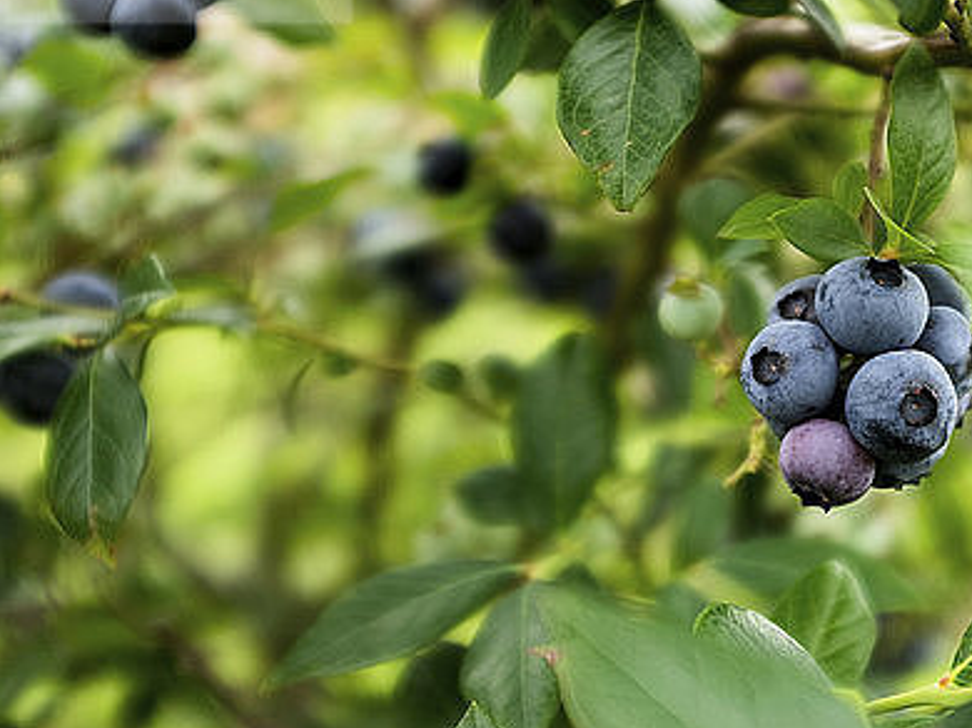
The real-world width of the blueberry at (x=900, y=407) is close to 0.015 m.
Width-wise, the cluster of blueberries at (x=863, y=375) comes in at 0.034 m.
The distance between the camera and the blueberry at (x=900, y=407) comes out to 0.251 m.
